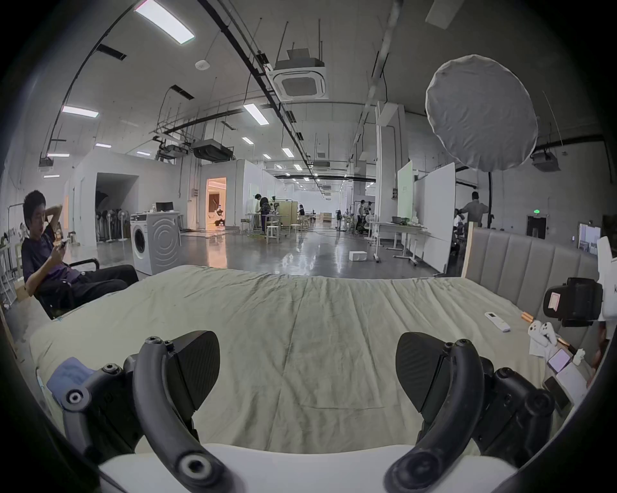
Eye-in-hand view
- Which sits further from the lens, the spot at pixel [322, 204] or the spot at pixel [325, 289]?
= spot at pixel [322, 204]
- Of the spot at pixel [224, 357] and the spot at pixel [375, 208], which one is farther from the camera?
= spot at pixel [375, 208]
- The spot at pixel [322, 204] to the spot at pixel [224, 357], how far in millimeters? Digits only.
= 7320
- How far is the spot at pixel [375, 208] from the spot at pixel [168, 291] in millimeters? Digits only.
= 6295
